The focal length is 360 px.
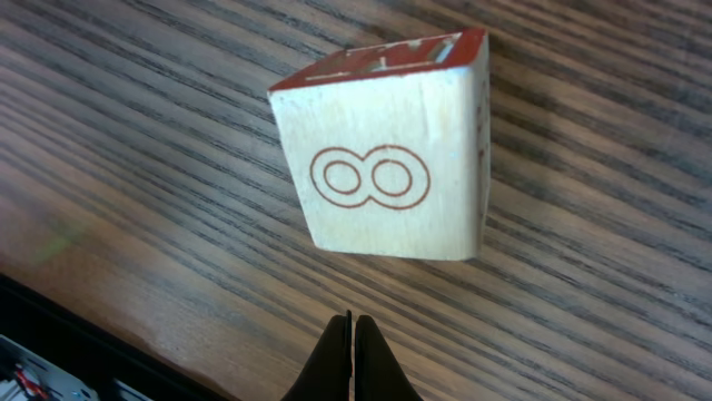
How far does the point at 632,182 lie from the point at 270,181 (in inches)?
3.33

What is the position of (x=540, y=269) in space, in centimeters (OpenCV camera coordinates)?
(4.6, 1.7, 8.7)

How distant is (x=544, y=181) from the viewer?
0.247 feet

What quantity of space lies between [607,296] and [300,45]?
9.2 centimetres

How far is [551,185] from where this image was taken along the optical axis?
7.5cm

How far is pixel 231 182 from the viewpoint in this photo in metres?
0.11

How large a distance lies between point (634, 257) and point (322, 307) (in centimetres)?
9.1

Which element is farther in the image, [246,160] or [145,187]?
[145,187]

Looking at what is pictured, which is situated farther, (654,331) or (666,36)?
(654,331)

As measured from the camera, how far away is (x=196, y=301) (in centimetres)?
15.8

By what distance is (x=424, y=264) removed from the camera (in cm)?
10.0

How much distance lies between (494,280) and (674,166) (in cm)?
4.5

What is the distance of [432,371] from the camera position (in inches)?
4.92

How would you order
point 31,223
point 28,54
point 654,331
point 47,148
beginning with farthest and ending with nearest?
point 31,223, point 47,148, point 28,54, point 654,331

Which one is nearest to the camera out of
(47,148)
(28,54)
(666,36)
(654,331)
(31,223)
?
(666,36)

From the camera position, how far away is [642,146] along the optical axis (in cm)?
6.6

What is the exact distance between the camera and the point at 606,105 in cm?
6.4

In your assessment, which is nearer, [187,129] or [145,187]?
[187,129]

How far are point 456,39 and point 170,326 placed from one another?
0.19 meters

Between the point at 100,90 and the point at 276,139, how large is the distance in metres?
0.06

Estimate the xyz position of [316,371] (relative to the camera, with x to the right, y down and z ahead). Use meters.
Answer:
(-0.006, 0.030, 0.064)

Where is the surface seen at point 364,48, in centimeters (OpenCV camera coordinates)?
(0.2, -3.1, 7.3)

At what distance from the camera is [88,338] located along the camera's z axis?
0.704ft
